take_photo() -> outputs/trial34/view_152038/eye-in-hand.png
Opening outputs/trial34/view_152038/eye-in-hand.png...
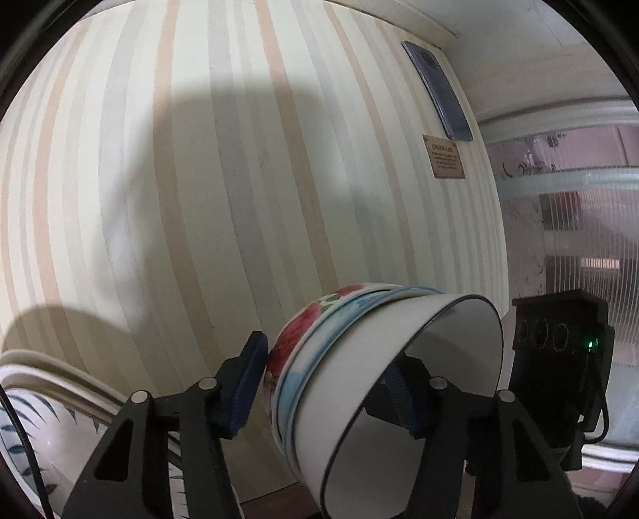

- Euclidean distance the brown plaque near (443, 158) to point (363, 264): 16.9 cm.
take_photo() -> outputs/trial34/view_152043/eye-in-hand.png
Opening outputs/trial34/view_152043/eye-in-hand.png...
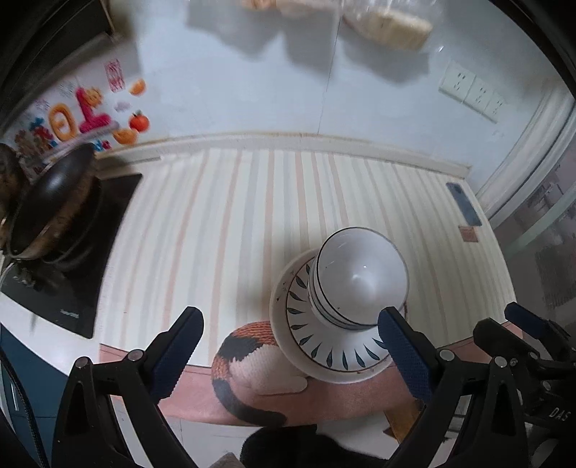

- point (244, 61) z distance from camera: 31.5 cm.
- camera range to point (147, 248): 34.8 cm.
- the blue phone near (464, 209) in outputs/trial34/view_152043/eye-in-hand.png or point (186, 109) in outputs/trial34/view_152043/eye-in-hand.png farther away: The blue phone near (464, 209) in outputs/trial34/view_152043/eye-in-hand.png.
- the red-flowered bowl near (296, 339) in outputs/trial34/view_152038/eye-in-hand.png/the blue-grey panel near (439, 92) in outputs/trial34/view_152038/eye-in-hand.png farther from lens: The blue-grey panel.
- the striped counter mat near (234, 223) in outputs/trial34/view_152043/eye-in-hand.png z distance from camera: 39.1 cm.
